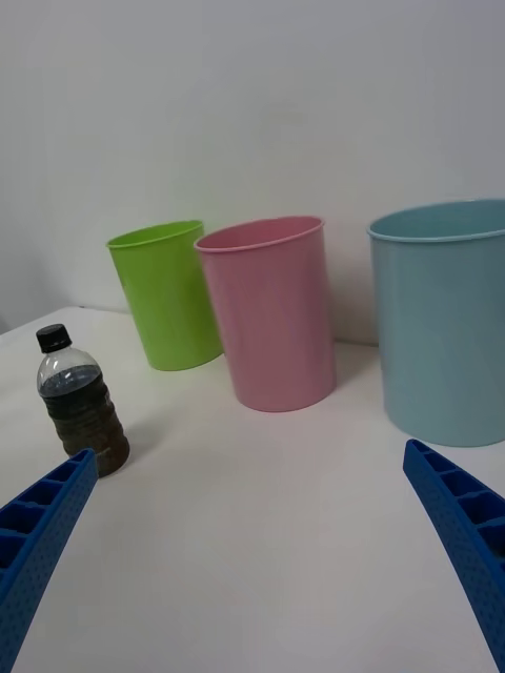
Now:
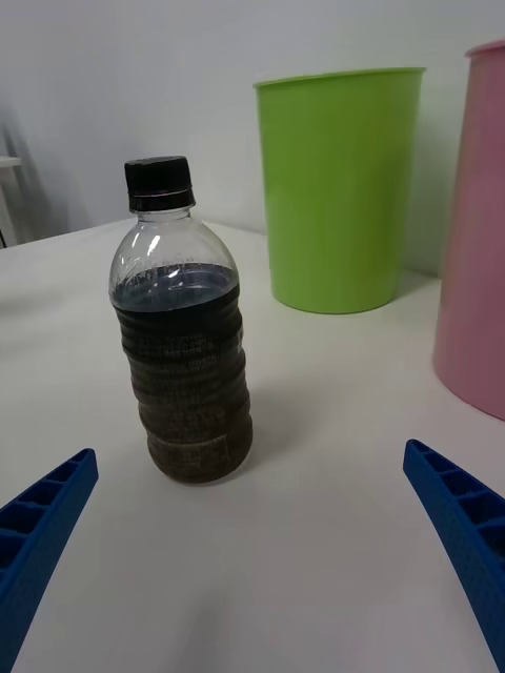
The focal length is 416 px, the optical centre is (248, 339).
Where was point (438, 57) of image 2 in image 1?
[215, 207]
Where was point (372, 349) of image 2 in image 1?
[204, 386]
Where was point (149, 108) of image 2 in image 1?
[42, 231]
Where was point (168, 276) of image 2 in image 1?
[65, 376]
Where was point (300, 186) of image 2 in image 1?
[145, 298]
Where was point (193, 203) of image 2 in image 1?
[71, 343]
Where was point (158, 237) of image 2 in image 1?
[56, 361]
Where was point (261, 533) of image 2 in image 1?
[133, 490]
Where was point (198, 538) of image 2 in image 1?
[102, 500]
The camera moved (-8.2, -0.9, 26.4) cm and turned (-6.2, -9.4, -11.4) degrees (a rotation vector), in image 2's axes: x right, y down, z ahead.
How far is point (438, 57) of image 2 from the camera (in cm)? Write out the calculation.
In image 1: (215, 207)
Lens distortion: too large to triangulate
Depth ~ 41.5 cm
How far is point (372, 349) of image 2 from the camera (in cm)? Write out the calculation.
In image 1: (204, 386)
Lens distortion: small
Corrected for the turn = (204, 386) rotated by (6.2, 9.4, 11.4) degrees = (268, 338)
Disparity in x = 268 - 372 = -104 px
Pixels from centre = 268 - 248 = 20 px
Depth = (focal length * move right - pixels from centre * move ahead) / disparity = (416 * (-8.2) - 20 * 26.4) / (-104) = (-3411.2 - 528) / (-104) = -3939.2 / (-104) = 37.9 cm
